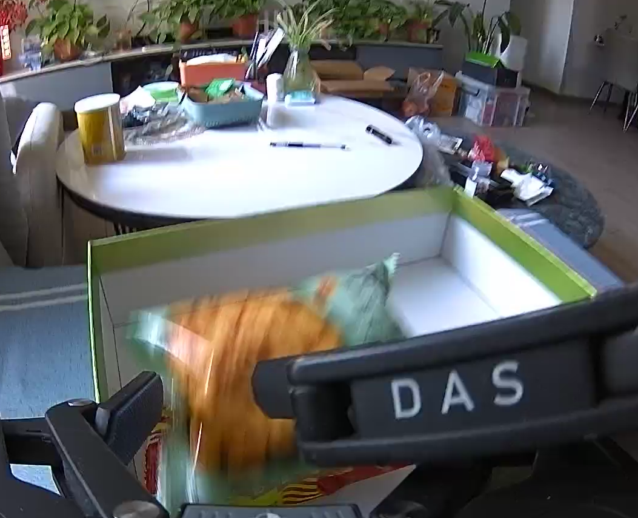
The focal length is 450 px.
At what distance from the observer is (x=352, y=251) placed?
326mm

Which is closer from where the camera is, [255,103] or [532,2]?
[255,103]

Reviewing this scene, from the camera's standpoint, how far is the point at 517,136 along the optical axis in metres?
2.519

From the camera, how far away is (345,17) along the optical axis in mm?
2302

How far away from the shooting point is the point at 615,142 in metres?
2.882

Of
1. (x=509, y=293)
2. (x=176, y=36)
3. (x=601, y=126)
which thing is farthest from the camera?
(x=601, y=126)

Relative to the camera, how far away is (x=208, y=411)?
13.7 centimetres

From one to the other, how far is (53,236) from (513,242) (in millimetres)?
613

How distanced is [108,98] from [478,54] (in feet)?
8.049

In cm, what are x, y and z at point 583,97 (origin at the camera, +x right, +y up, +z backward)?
(269.3, 161.3, -380.6)

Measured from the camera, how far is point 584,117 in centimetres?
334.6

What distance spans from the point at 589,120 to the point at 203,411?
4182mm

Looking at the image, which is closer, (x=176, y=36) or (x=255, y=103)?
(x=255, y=103)

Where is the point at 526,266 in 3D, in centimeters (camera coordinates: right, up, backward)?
(14.3, -0.4, -28.8)

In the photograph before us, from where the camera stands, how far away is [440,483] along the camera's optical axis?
68 mm

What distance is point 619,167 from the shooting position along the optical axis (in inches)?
95.55

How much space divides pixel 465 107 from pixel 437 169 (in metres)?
1.997

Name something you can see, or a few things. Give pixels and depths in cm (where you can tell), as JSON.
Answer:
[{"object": "yellow can", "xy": [100, 127], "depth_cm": 70.2}, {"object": "round white table", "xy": [238, 179], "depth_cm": 70.5}, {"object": "blue basket", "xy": [223, 109], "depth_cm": 88.7}, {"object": "box", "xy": [268, 227], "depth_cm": 28.6}, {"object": "blue striped seat", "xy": [14, 330], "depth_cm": 26.2}, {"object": "green bag", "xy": [256, 354]}]
